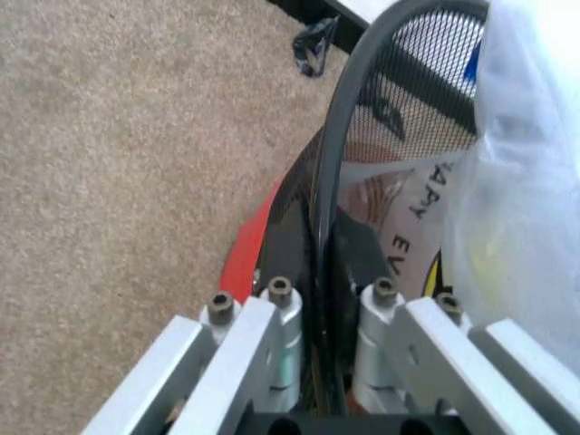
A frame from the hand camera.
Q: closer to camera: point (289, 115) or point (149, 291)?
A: point (149, 291)
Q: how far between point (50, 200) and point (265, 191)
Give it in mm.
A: about 222 mm
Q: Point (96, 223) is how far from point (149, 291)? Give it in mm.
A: about 71 mm
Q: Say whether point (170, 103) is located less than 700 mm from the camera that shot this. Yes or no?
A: yes
